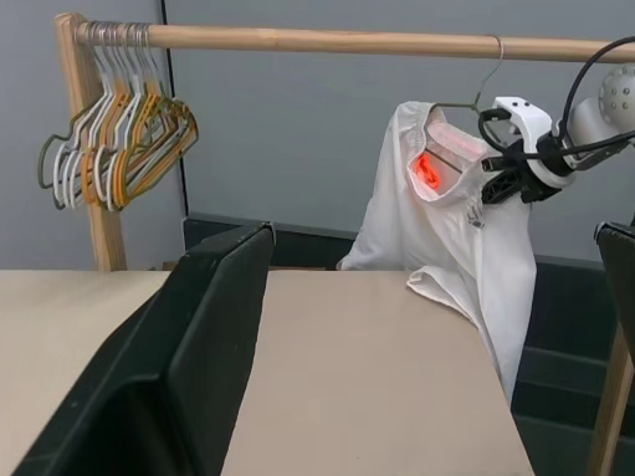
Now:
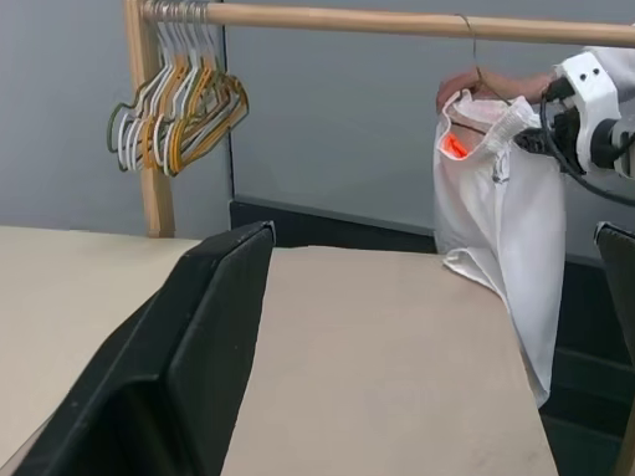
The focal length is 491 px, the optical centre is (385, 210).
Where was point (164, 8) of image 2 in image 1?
[101, 31]
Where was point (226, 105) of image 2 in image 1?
[174, 132]
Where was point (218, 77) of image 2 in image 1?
[163, 103]
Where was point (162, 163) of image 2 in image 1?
[105, 198]
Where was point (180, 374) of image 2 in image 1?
on the gripper
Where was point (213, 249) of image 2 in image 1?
on the gripper
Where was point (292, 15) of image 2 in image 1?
[239, 37]
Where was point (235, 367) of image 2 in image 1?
on the gripper
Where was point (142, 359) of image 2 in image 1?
on the gripper
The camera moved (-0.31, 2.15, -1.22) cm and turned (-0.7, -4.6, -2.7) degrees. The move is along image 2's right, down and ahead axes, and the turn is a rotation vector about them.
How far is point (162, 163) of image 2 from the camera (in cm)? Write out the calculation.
Same point in image 1: (105, 198)
Lens distortion: small
Without the rotation = (105, 198) rotated by (0.7, 4.6, 2.7) degrees = (156, 181)
Parallax in y = 181 − 163 = 18 px
Pixels from centre = 181 − 210 = -29 px
Depth = (focal length × move down − pixels from centre × move ahead) ÷ parallax = (491 × 2.15 − (-29) × (-1.22)) ÷ 18 = (1055.65 − 35.38) ÷ 18 = 1020.27 ÷ 18 = 56.7 cm
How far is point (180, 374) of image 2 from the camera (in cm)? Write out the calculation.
Same point in image 1: it moves with the camera, so can't triangulate
Depth by eye ≈ 6.2 cm
